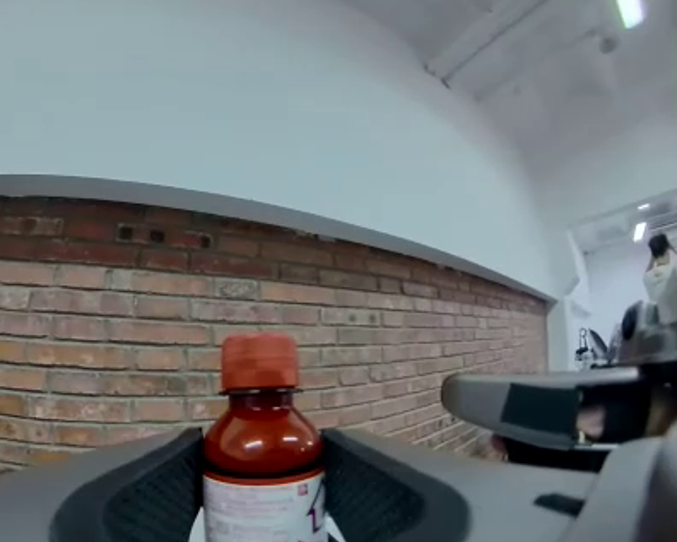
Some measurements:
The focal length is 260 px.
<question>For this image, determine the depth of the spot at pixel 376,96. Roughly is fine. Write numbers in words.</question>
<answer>One hundred one centimetres</answer>
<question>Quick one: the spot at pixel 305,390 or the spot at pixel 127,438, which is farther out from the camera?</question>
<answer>The spot at pixel 305,390</answer>
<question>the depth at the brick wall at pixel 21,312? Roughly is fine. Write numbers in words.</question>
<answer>Twenty-eight centimetres</answer>
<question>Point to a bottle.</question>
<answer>264,501</answer>
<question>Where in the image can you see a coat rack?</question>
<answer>Can't see any coat rack</answer>
